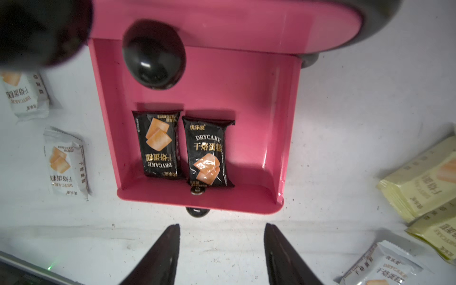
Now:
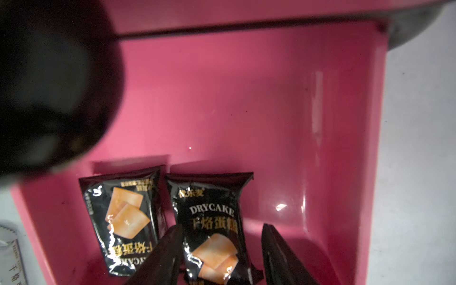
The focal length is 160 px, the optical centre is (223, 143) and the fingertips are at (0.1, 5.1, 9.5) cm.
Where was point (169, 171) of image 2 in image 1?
[185, 114]
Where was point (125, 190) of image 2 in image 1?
[159, 120]
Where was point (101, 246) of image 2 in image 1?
[141, 153]
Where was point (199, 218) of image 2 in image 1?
[200, 143]
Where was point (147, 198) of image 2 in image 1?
[171, 127]
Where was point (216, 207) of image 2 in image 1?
[211, 137]
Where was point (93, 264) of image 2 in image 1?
[135, 162]
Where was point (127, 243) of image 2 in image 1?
[156, 153]
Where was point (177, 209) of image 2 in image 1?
[188, 136]
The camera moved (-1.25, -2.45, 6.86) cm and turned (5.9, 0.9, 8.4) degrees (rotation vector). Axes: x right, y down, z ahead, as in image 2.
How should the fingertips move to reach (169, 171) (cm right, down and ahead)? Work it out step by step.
Same point in image 1: (185, 114)
Lens distortion: small, but non-square pixels can throw off triangulation
Depth by eye ~ 11.4 cm
Right of the camera = (x - centre x) * depth / focal length = (169 - 223) * 11.4 / 160 = -3.8 cm
Down from the camera = (y - centre y) * depth / focal length = (171 - 143) * 11.4 / 160 = 2.0 cm
From the fingertips = (right, down, depth) - fingertips = (-3.8, 2.0, 11.4) - (0.1, 5.1, 9.5) = (-3.9, -3.1, 1.9) cm
Between the fingers? no
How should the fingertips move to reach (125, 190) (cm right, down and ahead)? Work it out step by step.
Same point in image 1: (159, 120)
Lens distortion: small, but non-square pixels can throw off triangulation
Depth by eye ~ 10.0 cm
Right of the camera = (x - centre x) * depth / focal length = (125 - 223) * 10.0 / 160 = -6.1 cm
Down from the camera = (y - centre y) * depth / focal length = (190 - 143) * 10.0 / 160 = 2.9 cm
From the fingertips = (right, down, depth) - fingertips = (-6.1, 2.9, 10.0) - (0.1, 5.1, 9.5) = (-6.2, -2.2, 0.5) cm
Between the fingers? no
